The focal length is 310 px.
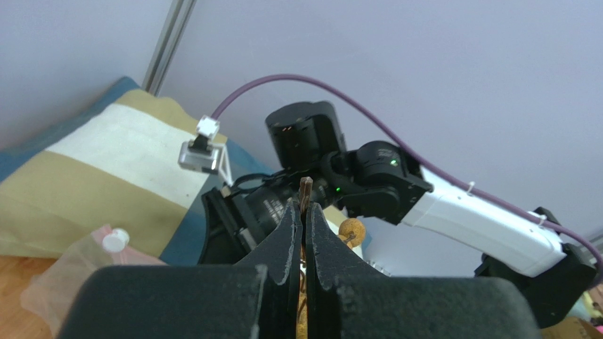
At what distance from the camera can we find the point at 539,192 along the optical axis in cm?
62.4

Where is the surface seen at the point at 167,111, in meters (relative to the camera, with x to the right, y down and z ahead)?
(-0.249, -0.111, 0.550)

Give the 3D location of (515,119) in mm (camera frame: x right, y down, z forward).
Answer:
(395, -99, 569)

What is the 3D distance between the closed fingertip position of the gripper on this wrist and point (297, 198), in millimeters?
175

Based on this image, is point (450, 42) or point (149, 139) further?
point (450, 42)

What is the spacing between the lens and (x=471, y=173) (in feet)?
2.089

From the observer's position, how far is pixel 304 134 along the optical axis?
293 mm

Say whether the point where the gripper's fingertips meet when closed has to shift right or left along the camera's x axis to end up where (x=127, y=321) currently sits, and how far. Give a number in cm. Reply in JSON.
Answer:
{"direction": "left", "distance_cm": 1.7}

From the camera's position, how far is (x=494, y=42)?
519 millimetres

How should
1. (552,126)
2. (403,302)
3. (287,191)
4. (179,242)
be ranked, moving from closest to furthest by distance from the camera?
(403,302) → (287,191) → (179,242) → (552,126)

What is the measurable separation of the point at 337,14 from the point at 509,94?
346 millimetres

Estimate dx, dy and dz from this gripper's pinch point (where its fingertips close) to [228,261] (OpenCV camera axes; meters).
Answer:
(-0.077, 0.070, 0.157)

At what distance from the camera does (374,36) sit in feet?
1.823

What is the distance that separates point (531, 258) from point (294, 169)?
0.920 feet

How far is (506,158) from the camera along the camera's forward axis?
1.992 feet

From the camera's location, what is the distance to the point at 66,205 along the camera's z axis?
1.232 feet

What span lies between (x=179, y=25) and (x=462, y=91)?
575 millimetres

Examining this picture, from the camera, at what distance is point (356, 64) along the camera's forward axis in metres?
0.585

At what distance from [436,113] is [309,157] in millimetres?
394

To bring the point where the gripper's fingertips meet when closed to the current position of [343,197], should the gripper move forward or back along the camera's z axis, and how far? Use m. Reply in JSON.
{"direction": "forward", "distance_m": 0.162}

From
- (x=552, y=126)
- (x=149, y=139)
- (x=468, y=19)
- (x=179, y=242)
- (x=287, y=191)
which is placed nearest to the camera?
(x=287, y=191)

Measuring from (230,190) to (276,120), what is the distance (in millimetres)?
80

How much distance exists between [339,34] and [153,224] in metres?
0.452

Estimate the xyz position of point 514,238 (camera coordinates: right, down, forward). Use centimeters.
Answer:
(22.6, 7.2, 32.8)

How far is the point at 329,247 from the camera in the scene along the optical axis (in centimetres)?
9.0
